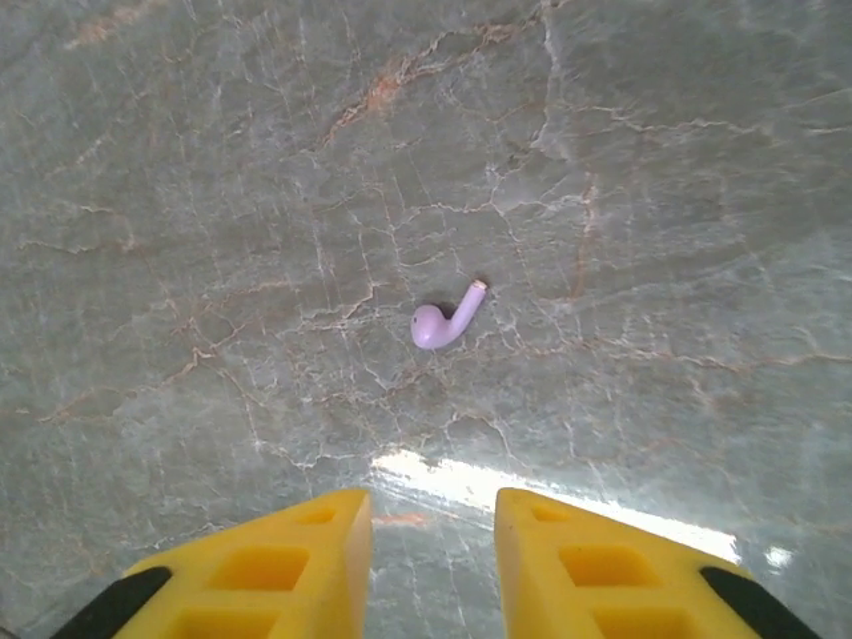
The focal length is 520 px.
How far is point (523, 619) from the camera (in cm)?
7.0
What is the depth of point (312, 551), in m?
0.068
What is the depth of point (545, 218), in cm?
17.4
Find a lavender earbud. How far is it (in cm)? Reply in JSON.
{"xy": [433, 332], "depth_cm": 18.5}
